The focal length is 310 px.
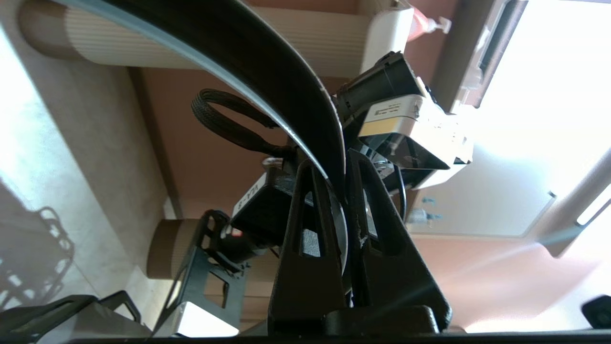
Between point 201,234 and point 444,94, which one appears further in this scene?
point 444,94

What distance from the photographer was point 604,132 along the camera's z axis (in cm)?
123.2

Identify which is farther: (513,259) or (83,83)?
(513,259)

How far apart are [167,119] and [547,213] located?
6.019ft

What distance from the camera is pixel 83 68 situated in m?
0.864

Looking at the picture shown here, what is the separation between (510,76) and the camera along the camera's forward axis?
42.82 inches

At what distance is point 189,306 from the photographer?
1.634 ft

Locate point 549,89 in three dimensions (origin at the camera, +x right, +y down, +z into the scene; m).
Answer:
(0.902, -0.316, 1.119)

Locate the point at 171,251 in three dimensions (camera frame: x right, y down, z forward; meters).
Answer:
(-0.531, 0.302, 1.252)

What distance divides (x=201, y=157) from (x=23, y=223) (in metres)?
0.662

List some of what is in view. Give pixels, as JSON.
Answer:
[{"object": "band", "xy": [267, 71]}]

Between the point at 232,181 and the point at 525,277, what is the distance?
1877mm

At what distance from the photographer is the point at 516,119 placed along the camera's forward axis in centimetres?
120.3

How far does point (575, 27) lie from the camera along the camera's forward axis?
0.980m

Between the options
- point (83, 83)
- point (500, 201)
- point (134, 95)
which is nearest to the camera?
point (83, 83)

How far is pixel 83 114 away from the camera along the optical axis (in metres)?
0.883

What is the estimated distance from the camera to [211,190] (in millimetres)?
1430

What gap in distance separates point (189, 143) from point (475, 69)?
1058 millimetres
